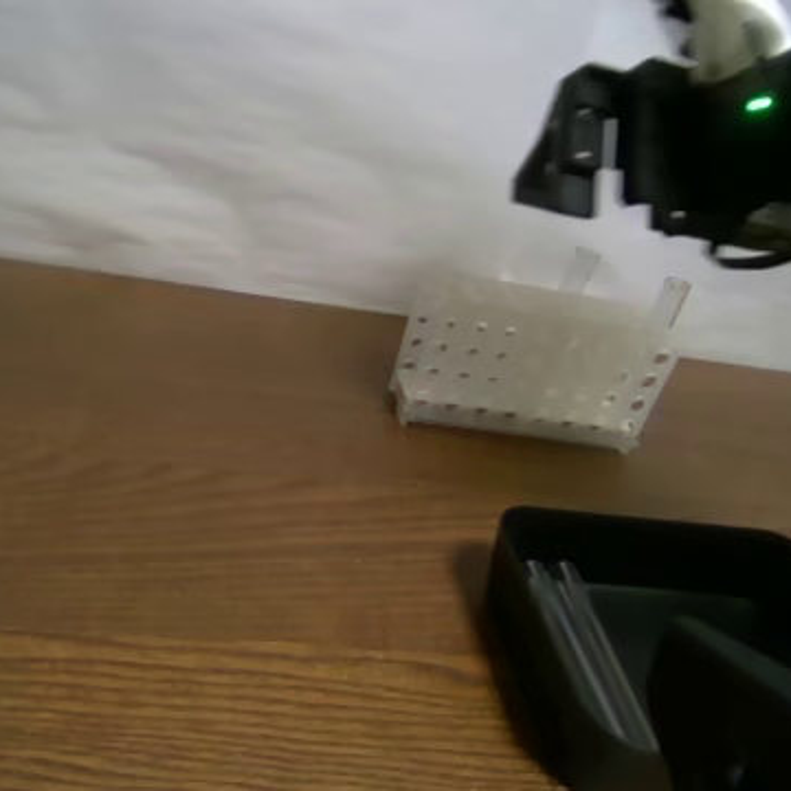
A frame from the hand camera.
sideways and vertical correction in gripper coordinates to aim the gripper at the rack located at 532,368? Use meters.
right: 0.149, then down: 0.123
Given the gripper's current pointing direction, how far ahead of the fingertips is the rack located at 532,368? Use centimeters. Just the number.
37.7
